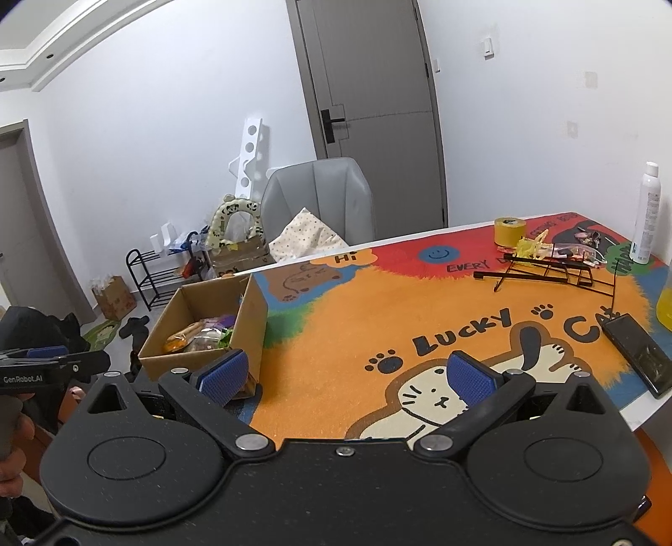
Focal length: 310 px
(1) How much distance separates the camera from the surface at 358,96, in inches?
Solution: 72.2 inches
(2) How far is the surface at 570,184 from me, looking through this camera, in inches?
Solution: 32.4 inches
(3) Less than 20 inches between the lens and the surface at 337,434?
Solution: yep
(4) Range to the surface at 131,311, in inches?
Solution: 89.1 inches
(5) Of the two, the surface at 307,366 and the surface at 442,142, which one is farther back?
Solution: the surface at 442,142
